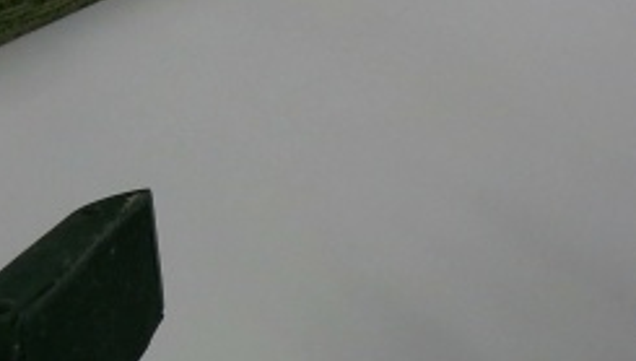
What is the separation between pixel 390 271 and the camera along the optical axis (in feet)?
0.78

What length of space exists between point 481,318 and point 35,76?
30.3cm

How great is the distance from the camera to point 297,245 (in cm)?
25.3

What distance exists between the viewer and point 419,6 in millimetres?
383

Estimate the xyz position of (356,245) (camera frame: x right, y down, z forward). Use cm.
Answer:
(1.8, 2.9, 25.0)

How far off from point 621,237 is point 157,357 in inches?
7.89

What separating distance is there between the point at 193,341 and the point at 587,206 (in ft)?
0.60

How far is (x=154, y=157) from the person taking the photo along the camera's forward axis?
0.986ft

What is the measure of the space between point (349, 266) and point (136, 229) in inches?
6.39

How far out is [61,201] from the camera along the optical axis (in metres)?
0.28

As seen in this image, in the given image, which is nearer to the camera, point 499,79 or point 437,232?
point 437,232

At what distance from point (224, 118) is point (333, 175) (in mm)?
78

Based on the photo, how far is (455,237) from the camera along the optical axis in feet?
0.81

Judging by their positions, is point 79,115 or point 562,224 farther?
point 79,115

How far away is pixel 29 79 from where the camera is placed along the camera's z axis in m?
0.36

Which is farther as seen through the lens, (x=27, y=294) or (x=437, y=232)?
(x=437, y=232)

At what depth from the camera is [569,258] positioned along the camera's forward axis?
0.23 meters

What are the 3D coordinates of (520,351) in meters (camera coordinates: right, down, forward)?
(0.077, 0.065, 0.208)

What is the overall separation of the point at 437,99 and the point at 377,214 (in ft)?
0.29

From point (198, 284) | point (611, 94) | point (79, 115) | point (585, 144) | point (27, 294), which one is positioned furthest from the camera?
point (79, 115)

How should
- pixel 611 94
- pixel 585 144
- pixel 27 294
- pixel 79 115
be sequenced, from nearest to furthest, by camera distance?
pixel 27 294 → pixel 585 144 → pixel 611 94 → pixel 79 115

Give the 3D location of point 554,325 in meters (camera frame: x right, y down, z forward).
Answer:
(0.092, 0.057, 0.214)

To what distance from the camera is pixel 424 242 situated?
0.25m
